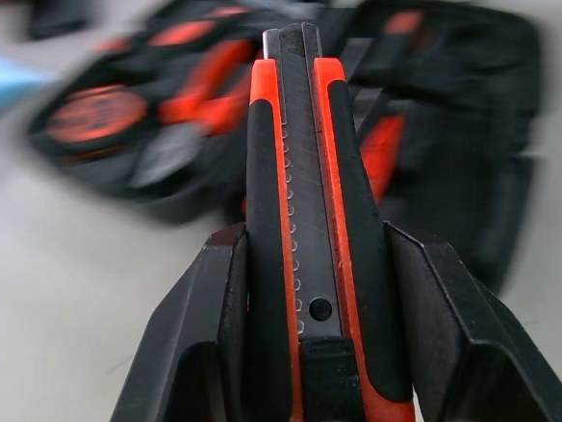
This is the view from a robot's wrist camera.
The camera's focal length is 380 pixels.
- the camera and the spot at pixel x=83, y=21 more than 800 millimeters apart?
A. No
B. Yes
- A
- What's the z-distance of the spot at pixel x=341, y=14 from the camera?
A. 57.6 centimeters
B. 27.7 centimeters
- B
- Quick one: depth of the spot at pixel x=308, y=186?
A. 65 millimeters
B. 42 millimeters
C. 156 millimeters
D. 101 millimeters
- D
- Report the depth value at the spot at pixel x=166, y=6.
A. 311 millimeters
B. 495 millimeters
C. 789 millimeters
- A
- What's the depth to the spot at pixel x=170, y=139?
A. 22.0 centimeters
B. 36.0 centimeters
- A
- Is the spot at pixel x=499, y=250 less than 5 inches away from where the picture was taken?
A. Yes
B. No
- B
